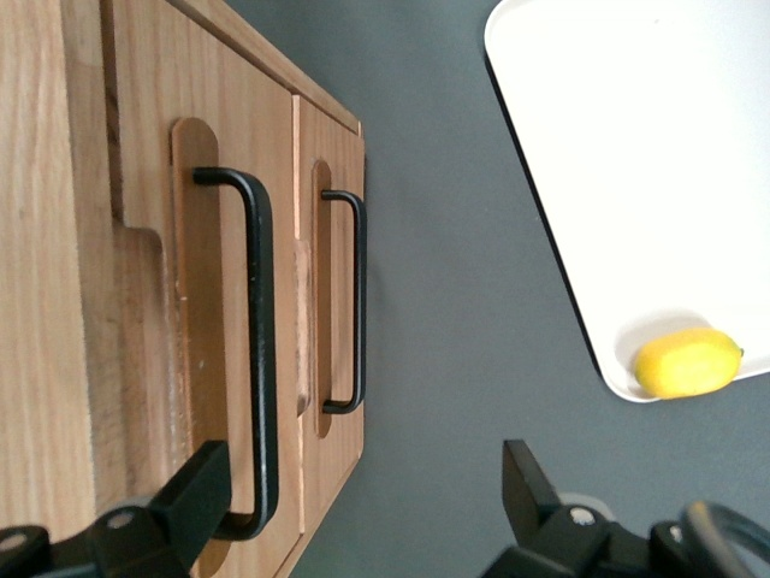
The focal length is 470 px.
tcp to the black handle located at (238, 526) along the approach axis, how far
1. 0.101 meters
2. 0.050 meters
2
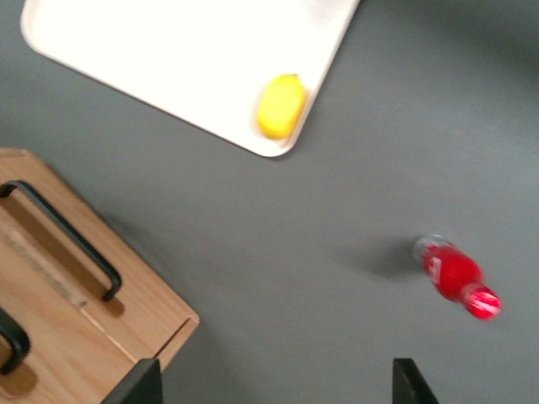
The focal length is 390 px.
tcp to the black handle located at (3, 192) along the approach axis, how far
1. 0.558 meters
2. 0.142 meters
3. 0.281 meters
3
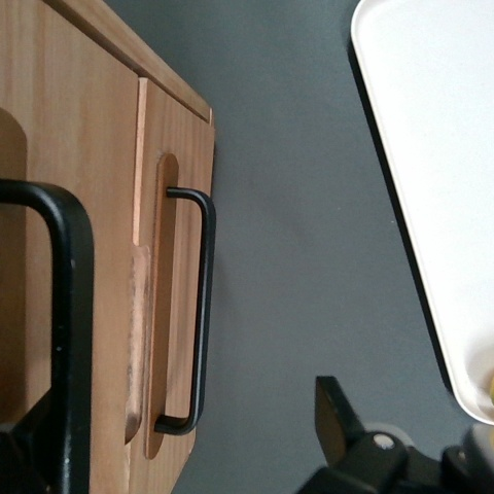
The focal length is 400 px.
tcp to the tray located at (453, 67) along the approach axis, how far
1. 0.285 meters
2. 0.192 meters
2
